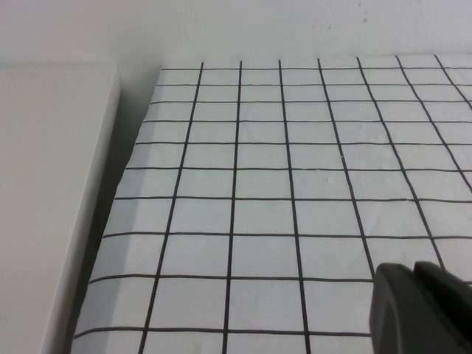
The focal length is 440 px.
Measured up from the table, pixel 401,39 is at 2.1 centimetres.
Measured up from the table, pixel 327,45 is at 1.7 centimetres.
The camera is 25.1 centimetres above the table.
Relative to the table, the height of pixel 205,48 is 1.7 centimetres.
